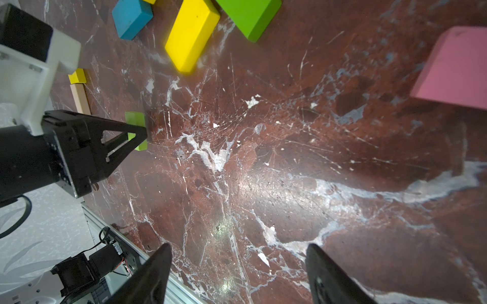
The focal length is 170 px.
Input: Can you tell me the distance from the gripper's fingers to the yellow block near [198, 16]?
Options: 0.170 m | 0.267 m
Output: 0.170 m
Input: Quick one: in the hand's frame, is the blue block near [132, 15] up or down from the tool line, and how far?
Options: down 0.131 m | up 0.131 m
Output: up 0.131 m
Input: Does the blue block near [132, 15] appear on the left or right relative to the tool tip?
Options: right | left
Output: left
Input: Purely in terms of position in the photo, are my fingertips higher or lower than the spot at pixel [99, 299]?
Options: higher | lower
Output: higher
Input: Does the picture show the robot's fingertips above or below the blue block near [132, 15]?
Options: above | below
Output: below
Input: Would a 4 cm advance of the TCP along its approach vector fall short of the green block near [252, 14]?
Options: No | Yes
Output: Yes
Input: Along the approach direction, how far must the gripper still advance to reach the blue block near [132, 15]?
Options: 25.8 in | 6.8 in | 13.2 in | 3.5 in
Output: 6.8 in
